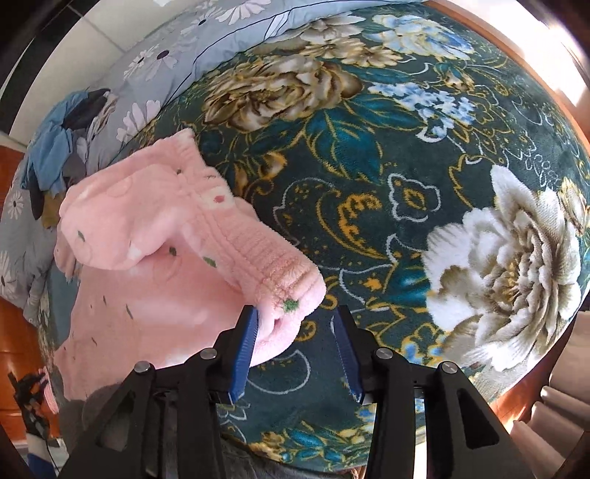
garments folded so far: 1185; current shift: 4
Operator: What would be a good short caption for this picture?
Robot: Robot gripper over pink fleece clothing on a bed
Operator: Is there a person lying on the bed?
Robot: No, nobody is lying on the bed.
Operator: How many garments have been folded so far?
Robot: So far, 1185 garments have been folded.
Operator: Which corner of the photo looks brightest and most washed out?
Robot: The top right corner
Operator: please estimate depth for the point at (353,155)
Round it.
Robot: Roughly 19 centimetres from the viewpoint.
